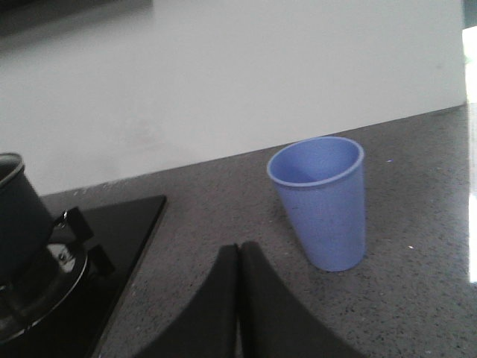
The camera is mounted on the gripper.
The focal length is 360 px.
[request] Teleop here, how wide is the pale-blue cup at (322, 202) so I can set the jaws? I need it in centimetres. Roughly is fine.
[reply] 7 cm.
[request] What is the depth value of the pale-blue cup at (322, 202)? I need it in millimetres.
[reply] 285 mm.
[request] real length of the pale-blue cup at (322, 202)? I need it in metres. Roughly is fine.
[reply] 0.12 m.
